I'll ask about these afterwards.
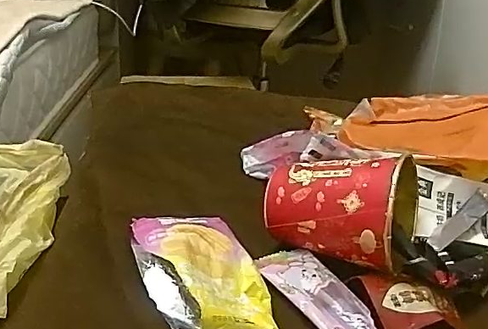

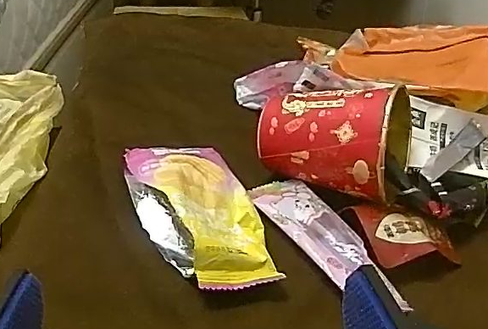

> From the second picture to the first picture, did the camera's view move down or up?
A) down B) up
B
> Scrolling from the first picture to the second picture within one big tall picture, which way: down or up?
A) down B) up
A
